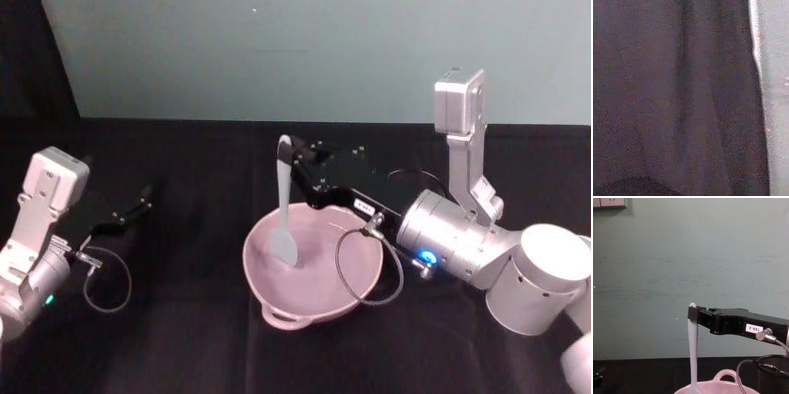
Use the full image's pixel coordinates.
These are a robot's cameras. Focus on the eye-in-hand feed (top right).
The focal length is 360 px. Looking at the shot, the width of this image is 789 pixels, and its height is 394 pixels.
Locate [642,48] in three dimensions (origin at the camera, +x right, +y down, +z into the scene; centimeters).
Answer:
(-11.2, -11.1, 83.7)

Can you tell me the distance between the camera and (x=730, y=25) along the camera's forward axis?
86.7 cm

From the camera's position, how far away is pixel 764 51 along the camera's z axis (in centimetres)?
89.1

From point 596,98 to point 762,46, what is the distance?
408 millimetres

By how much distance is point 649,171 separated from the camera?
0.90m

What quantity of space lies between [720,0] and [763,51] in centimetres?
15.8

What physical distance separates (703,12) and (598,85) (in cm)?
29.5

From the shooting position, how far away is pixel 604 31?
80.0 cm

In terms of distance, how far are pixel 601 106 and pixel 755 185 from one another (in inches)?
16.99

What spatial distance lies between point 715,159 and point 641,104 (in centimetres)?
24.1

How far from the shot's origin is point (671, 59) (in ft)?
2.83

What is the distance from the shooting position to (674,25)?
2.796ft

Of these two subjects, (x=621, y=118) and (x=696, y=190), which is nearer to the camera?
(x=621, y=118)

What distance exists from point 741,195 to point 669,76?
36.0 centimetres

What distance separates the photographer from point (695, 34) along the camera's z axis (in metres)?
0.87

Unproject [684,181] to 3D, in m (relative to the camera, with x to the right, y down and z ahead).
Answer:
(-0.017, 0.217, 0.921)

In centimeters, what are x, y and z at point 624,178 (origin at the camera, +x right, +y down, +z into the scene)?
(-16.4, 19.8, 87.3)

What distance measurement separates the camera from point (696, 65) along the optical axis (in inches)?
34.69

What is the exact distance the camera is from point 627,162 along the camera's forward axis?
0.87 metres

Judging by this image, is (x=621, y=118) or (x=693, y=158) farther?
(x=693, y=158)
